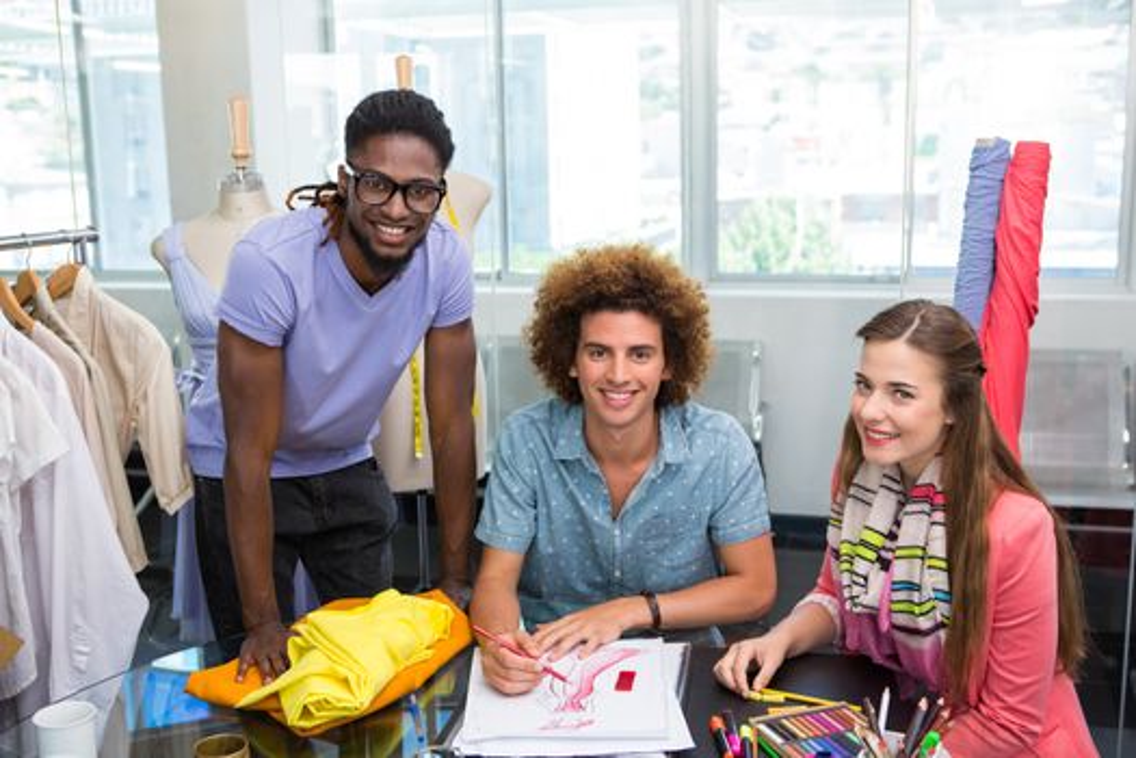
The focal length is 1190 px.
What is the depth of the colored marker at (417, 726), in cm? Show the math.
Opposite edges: (410, 694), (424, 750)
Real size across the view: about 7.3 cm
Size in pixels = sqrt((424 - 410)^2 + (750 - 694)^2) = 58 px
Depth = focal length * real size / size in pixels = 1190 * 7.3 / 58 = 149.8 cm
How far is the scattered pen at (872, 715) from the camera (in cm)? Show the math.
Opposite edges: (864, 697), (879, 733)
Real size across the view: about 4.3 cm
Size in pixels = sqrt((879 - 864)^2 + (733 - 697)^2) = 39 px
Depth = focal length * real size / size in pixels = 1190 * 4.3 / 39 = 131.2 cm
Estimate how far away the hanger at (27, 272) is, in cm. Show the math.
Opposite edges: (30, 234), (25, 307)
Real size across the view: about 14.9 cm
Size in pixels = sqrt((30 - 25)^2 + (307 - 234)^2) = 73 px
Depth = focal length * real size / size in pixels = 1190 * 14.9 / 73 = 242.9 cm
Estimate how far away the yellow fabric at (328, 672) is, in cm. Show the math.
Opposite edges: (223, 707), (442, 592)
Real size across the view: about 32.3 cm
Size in pixels = sqrt((442 - 223)^2 + (707 - 592)^2) = 247 px
Depth = focal length * real size / size in pixels = 1190 * 32.3 / 247 = 155.6 cm
